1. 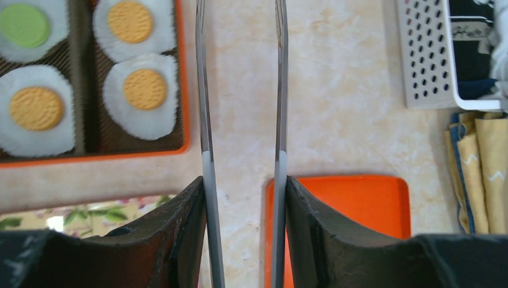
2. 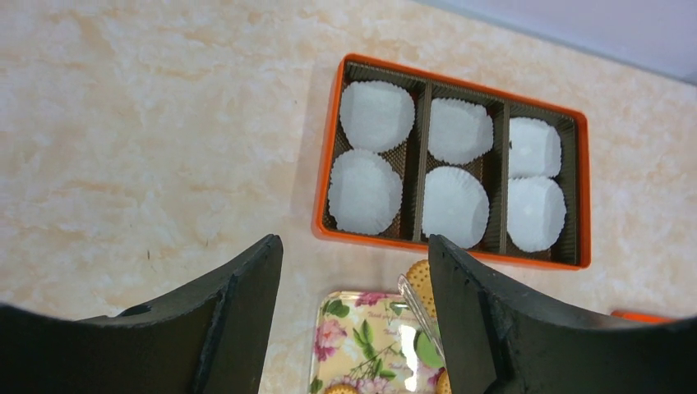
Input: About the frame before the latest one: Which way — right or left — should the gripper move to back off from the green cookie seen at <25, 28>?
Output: right
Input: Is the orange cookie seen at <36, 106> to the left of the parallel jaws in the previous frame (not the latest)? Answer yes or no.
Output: Yes.
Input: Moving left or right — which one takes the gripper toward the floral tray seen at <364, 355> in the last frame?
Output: right
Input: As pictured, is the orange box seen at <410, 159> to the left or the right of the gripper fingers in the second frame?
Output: right
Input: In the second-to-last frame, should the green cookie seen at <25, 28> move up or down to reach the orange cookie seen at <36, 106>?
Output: down
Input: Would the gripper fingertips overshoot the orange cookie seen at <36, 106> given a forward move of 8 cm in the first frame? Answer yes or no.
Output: No.
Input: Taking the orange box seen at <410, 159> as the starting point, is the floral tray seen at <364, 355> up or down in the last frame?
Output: down
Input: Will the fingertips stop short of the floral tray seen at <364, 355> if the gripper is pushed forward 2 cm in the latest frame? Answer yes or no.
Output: Yes.
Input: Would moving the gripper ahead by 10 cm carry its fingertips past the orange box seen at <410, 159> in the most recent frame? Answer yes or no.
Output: No.
